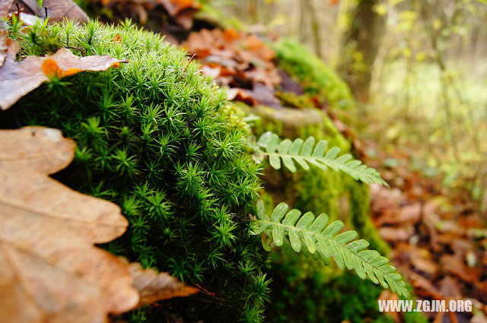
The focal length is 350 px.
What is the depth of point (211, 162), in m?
0.19
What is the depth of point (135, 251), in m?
0.16
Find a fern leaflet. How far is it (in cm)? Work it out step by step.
Location: (327, 243)
Opposite edges: (257, 213), (408, 292)
Size in the image = sqrt((408 - 257)^2 + (292 - 213)^2) = 170 px
Physical size ≈ 9.5 cm
Distance from the camera = focal length * physical size / size in the image = 350 * 9.5 / 170 = 19.6 cm
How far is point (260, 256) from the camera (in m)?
0.19
